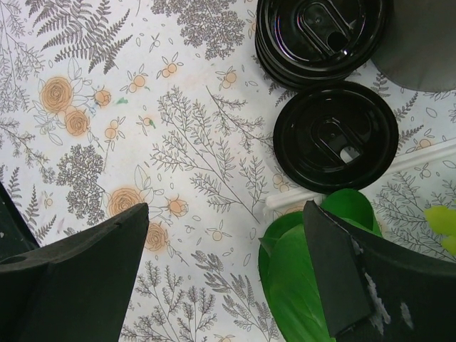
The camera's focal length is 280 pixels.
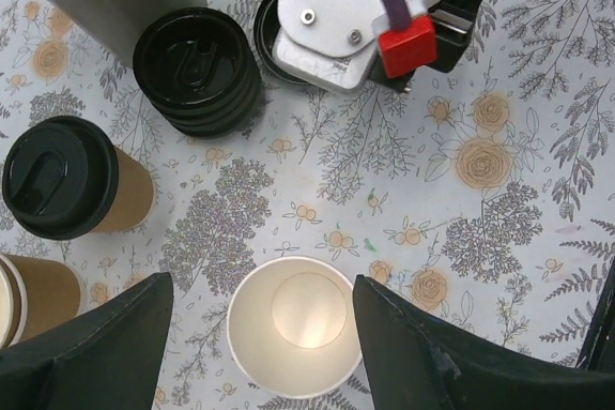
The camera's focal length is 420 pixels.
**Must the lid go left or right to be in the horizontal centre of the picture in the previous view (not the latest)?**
left

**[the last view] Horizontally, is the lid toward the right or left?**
left

